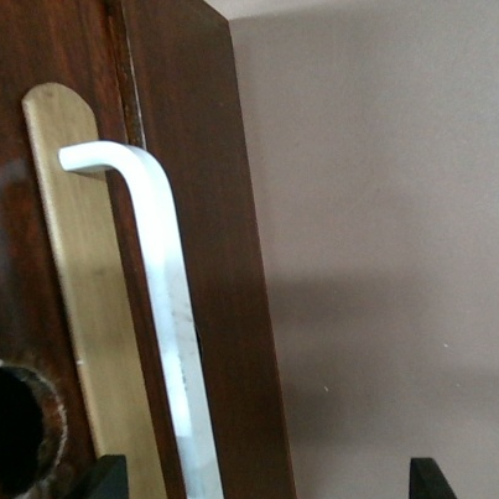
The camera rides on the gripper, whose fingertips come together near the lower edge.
how to center the jaws on the brass plate at (84,310)? left or right, up or down, how much
Answer in m.
Answer:
0.059 m to the left, then 0.060 m up
Where along the depth axis is the white U-shaped handle at (177,359), counting from the camera? Answer in m.
Answer:
0.151 m
Gripper-frame vertical error to the white U-shaped handle at (177,359)? Answer in m.
Answer:
0.045 m up
State the lateral offset of the white U-shaped handle at (177,359) with respect to the gripper tips. Answer in m.
Answer:
0.028 m to the left
